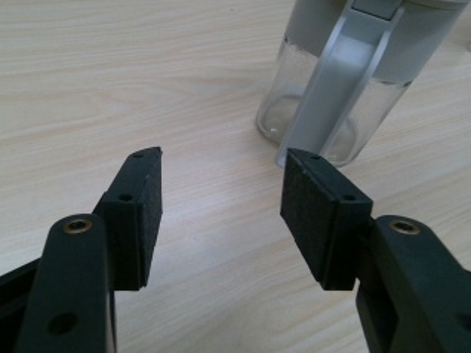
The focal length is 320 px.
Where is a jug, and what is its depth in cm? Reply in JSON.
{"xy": [363, 79], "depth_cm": 13.4}
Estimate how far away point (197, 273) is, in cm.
15.6
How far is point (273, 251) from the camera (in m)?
0.17
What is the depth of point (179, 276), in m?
0.15
